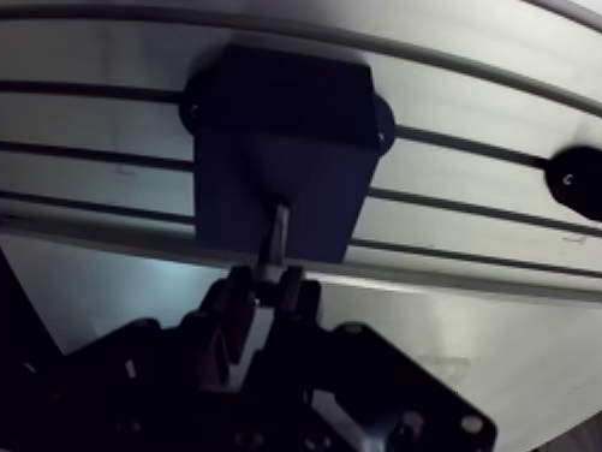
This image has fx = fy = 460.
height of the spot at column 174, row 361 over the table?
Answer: 16.6 cm
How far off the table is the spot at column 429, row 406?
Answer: 17.7 cm
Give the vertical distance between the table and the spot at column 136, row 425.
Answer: 18.8 cm
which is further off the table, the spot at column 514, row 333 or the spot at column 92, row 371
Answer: The spot at column 92, row 371
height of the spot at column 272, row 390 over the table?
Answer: 17.4 cm
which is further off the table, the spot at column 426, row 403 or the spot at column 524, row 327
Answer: The spot at column 426, row 403
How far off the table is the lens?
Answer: 21.5 cm
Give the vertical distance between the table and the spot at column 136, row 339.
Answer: 15.4 cm
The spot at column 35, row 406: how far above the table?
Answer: 18.4 cm
